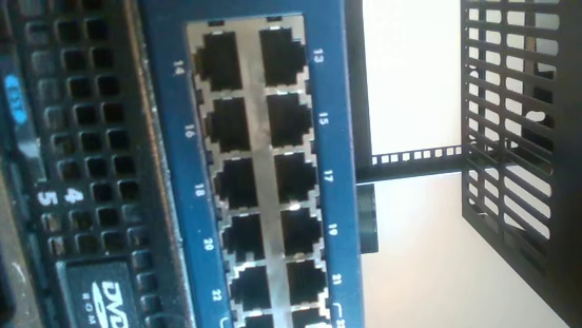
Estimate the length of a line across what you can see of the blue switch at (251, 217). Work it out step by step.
Actual span ≈ 4.3 cm
Edges: (182, 228), (356, 201)
Span in pixels = √((356 − 182)² + (228 − 201)²) = 176 px
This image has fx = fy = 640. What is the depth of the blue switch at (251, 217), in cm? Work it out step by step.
Distance from the camera = focal length × actual span / span in pixels = 640 × 4.3 / 176 = 15.6 cm
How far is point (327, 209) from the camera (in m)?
0.160
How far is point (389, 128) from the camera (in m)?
2.716
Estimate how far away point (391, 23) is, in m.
2.573
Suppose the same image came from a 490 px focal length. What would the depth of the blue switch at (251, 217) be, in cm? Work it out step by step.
Distance from the camera = focal length × actual span / span in pixels = 490 × 4.3 / 176 = 12.0 cm
